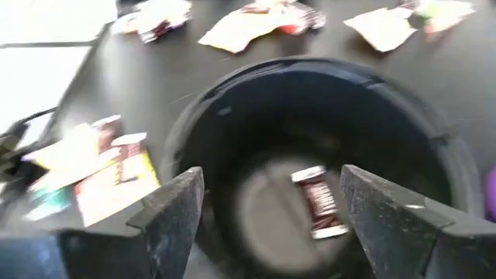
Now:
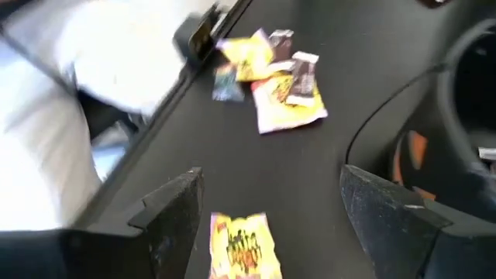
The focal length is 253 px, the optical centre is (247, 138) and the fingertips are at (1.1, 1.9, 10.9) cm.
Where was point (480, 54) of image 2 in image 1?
[222, 115]
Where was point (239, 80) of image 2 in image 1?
[62, 187]
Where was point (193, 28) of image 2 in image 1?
out of view
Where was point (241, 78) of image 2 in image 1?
[64, 183]
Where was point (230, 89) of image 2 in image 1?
[52, 200]
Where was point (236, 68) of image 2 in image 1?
[57, 175]
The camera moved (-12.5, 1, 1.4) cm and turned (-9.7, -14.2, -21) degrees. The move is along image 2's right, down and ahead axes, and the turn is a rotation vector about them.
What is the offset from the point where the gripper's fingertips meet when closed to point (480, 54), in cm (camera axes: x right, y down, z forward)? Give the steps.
In image 1: (222, 115)
Lens distortion: small
With the camera's turn undone = (222, 115) rotated by (9.7, 14.2, 21) degrees = (302, 75)
Disparity in x = 302 - 480 = -178 px
Pixels from centre = 302 - 247 = 55 px
Depth = (focal length × move right - pixels from centre × move ahead) / disparity = (253 × (-12.5) - 55 × 1.4) / (-178) = (-3162.5 - 77) / (-178) = -3239.5 / (-178) = 18.2 cm
Right of the camera ≈ 17.0 cm
Down from the camera ≈ -6.1 cm
Offset = (right, down, depth) - fingertips = (17.0, -6.1, 18.2) - (1.1, 1.9, 10.9) = (15.9, -8.0, 7.3) cm
Is that point where the fingertips would close? no
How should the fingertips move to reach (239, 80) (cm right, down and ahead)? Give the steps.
In image 1: (62, 187)
Lens distortion: small
With the camera's turn undone = (62, 187) rotated by (9.7, 14.2, 21) degrees = (146, 91)
Disparity in x = 146 - 239 = -93 px
Pixels from centre = 146 - 247 = -101 px
Depth = (focal length × move right - pixels from centre × move ahead) / disparity = (253 × (-12.5) - (-101) × 1.4) / (-93) = (-3162.5 - (-141.4)) / (-93) = -3021.1 / (-93) = 32.5 cm
Right of the camera = (x - centre x) × depth / focal length = (239 - 247) × 32.5 / 253 = -1.0 cm
Down from the camera = (y - centre y) × depth / focal length = (80 - 138) × 32.5 / 253 = -7.5 cm
Offset = (right, down, depth) - fingertips = (-1.0, -7.5, 32.5) - (1.1, 1.9, 10.9) = (-2.1, -9.4, 21.6) cm
Is that point where the fingertips would close? no
